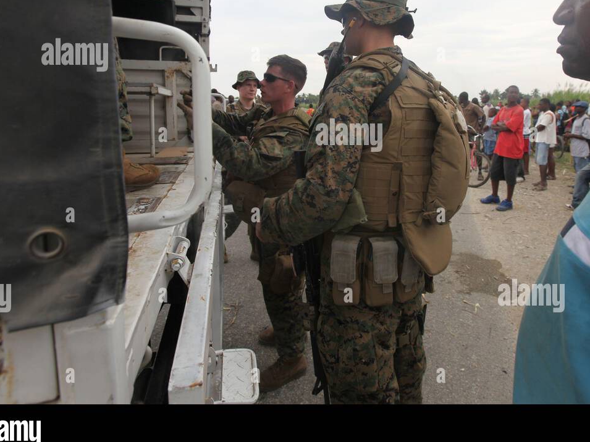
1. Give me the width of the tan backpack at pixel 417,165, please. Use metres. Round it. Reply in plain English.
Maybe 0.3 m.
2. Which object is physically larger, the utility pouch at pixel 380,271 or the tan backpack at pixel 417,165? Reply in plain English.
In real life, the tan backpack.
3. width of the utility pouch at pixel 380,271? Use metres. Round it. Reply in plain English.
Roughly 0.1 m.
